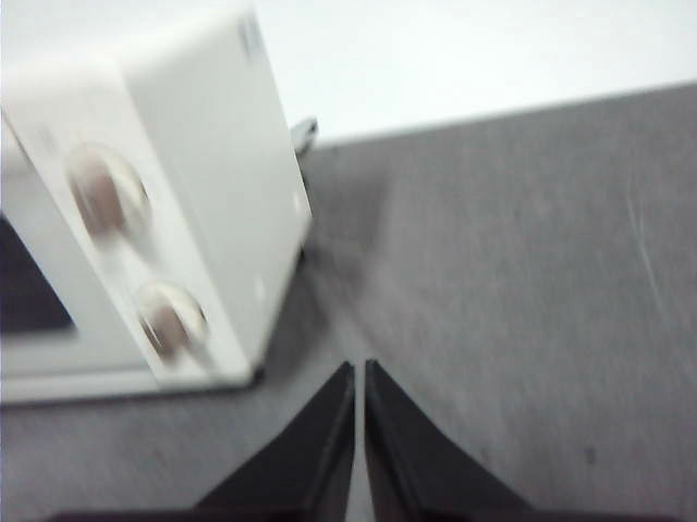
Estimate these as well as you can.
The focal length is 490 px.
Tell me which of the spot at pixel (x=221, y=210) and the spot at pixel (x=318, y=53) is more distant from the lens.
Of the spot at pixel (x=221, y=210) and the spot at pixel (x=318, y=53), the one farther from the camera is the spot at pixel (x=318, y=53).
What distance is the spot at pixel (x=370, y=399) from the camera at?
The range from the camera to the spot at pixel (x=370, y=399) is 101 millimetres.
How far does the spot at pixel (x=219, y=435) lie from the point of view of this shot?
The spot at pixel (x=219, y=435) is at a depth of 305 millimetres.
